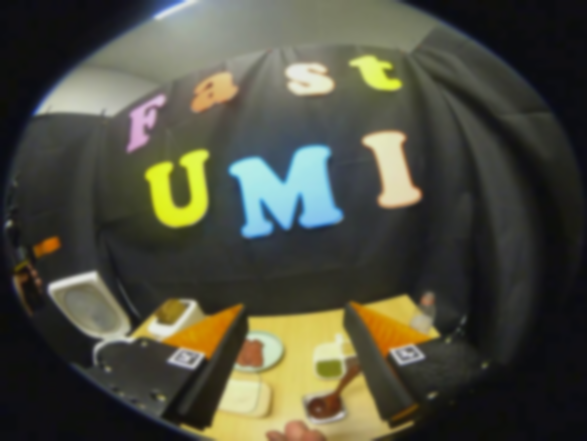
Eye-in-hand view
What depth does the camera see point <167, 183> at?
approx. 63.9 cm

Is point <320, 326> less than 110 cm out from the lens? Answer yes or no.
yes

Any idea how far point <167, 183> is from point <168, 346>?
approx. 75.7 cm

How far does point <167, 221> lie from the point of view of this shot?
approx. 65.6 cm

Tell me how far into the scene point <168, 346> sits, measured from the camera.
approx. 6.1 cm

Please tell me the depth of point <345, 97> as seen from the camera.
approx. 57.5 cm

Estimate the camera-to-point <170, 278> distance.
approx. 68.3 cm

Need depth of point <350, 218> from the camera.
approx. 60.8 cm

